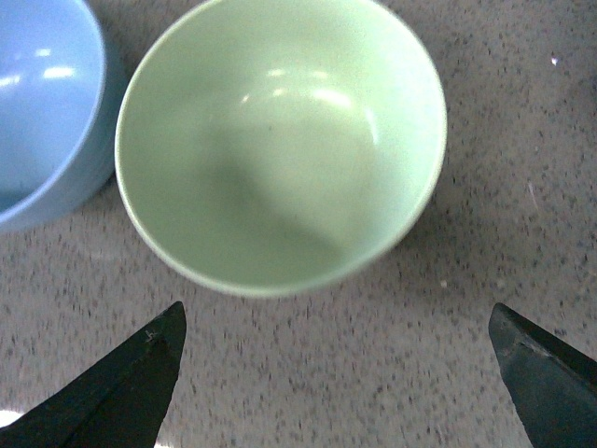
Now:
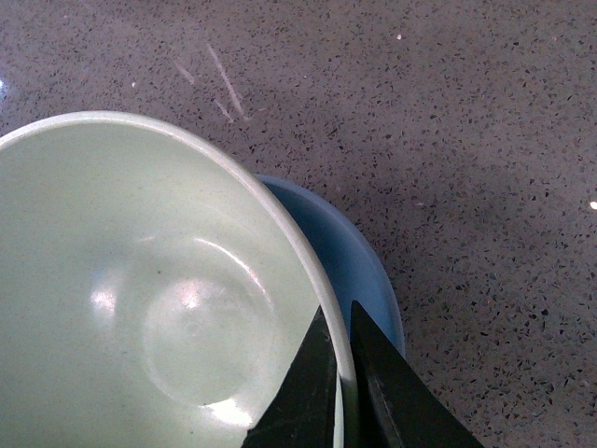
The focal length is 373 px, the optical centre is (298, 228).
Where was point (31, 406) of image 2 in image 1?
out of view
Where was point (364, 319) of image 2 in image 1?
on the gripper
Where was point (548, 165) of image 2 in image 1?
out of view
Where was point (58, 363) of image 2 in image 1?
out of view
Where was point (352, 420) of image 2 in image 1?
on the gripper
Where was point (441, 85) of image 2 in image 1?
out of view
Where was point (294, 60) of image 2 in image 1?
out of view
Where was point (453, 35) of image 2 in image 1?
out of view
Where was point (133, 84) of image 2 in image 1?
out of view
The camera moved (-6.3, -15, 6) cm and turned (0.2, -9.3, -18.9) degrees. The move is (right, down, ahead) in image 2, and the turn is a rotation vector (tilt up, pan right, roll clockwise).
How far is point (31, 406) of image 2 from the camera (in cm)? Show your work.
Same point in image 1: out of view, so can't triangulate
Depth by eye ≈ 13.0 cm
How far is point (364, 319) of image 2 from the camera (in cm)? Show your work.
Same point in image 1: it moves with the camera, so can't triangulate
Depth by eye ≈ 9.0 cm
